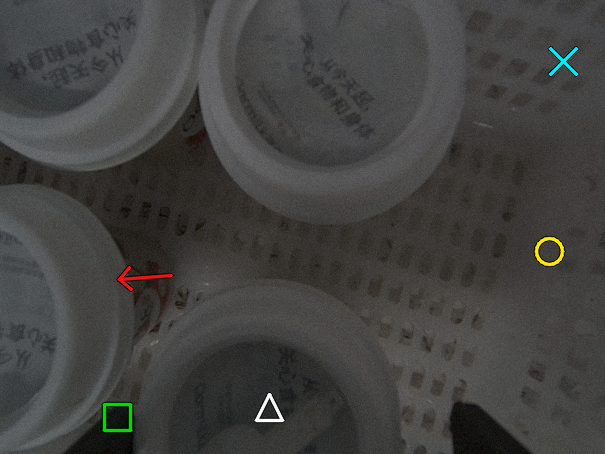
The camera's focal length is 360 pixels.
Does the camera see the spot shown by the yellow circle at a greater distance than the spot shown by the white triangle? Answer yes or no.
Yes.
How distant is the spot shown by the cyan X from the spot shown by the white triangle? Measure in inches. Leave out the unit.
5.6
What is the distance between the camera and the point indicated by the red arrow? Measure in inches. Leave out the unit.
3.9
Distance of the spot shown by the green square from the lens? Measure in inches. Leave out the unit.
3.5
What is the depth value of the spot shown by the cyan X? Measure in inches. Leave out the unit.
5.0
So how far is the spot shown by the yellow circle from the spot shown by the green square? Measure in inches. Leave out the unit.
6.8
